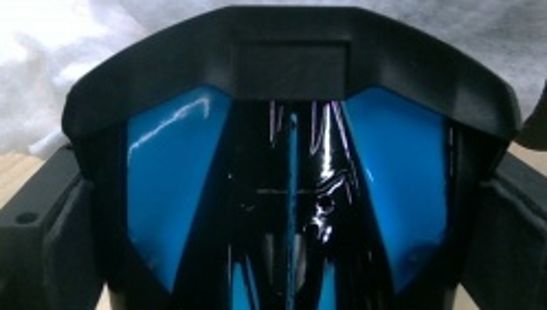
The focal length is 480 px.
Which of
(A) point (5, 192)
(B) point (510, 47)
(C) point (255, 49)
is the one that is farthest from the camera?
(A) point (5, 192)

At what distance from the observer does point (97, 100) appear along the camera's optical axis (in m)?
0.072

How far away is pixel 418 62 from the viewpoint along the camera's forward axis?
7.1cm

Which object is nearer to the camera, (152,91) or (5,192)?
(152,91)

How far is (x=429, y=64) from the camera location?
0.072 meters

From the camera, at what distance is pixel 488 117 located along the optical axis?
0.075 metres

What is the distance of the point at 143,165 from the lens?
0.075m

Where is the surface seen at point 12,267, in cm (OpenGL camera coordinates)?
(-3.7, -1.6, -6.5)

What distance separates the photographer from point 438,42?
0.071 m

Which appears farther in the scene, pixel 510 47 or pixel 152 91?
pixel 510 47

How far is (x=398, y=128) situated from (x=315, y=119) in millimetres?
13

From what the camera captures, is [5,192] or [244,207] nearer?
[244,207]

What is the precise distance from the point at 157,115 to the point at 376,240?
0.040m

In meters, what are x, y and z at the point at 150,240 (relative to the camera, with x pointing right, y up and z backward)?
(-0.020, -0.014, -0.077)

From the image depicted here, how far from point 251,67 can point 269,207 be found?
22 mm

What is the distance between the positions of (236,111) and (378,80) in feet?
0.070

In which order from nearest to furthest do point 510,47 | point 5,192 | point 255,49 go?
point 255,49 → point 510,47 → point 5,192

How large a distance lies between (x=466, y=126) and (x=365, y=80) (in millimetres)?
18

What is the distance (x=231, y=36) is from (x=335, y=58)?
0.60 inches

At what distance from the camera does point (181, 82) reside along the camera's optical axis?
7.0 centimetres

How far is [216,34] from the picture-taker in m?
0.068

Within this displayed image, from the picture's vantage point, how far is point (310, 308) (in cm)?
7.9

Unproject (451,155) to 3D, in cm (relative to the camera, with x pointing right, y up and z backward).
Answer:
(2.7, 0.0, -7.7)
